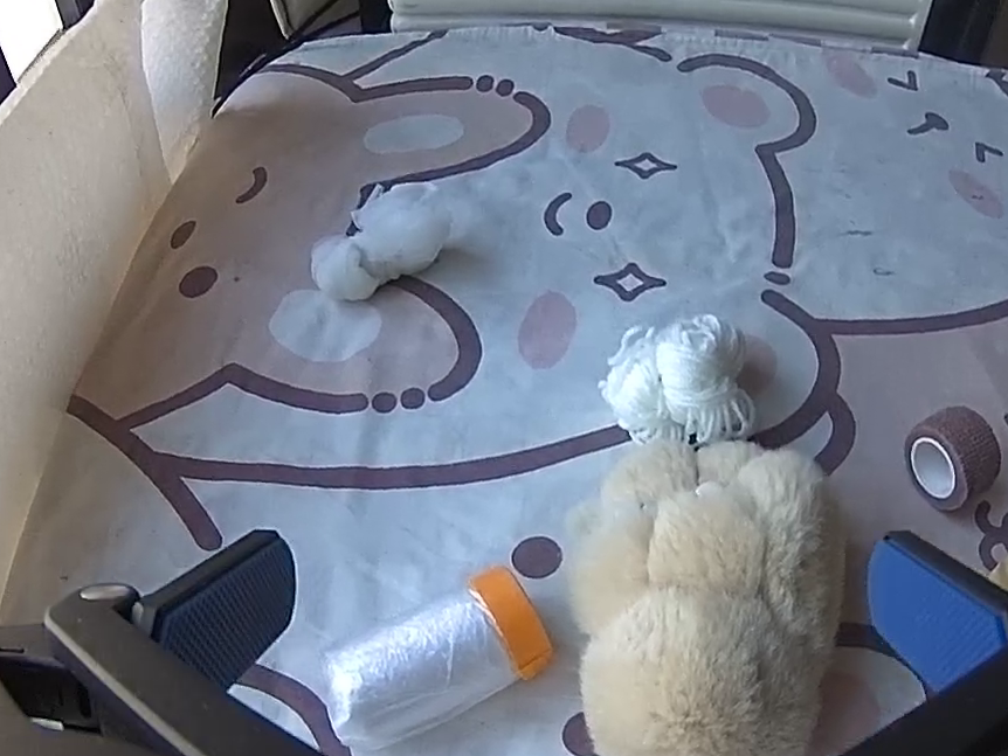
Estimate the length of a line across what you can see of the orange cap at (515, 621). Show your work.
Real size: about 4.3 cm
Edges: (486, 570), (542, 668)
Size in pixels = sqrt((542 - 486)^2 + (668 - 570)^2) = 113 px
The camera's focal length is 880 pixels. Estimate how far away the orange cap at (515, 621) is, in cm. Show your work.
Depth = focal length * real size / size in pixels = 880 * 4.3 / 113 = 33.5 cm
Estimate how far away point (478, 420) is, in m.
0.416
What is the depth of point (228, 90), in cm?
61.9
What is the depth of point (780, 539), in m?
0.296
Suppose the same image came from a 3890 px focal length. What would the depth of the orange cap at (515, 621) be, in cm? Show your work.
Depth = focal length * real size / size in pixels = 3890 * 4.3 / 113 = 148.0 cm
